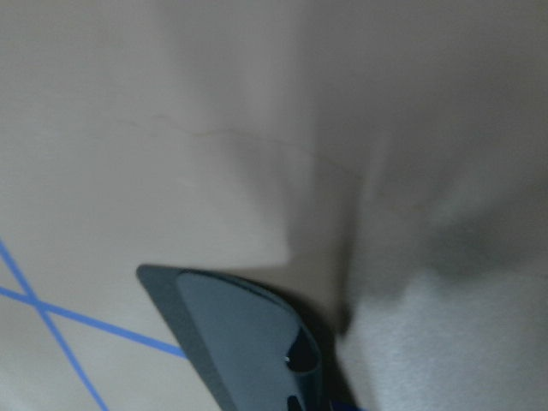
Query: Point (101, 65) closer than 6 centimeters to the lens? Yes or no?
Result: No
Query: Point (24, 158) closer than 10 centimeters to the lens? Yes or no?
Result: No
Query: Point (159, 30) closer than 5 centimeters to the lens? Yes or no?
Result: No
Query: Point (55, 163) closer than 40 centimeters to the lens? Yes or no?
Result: Yes
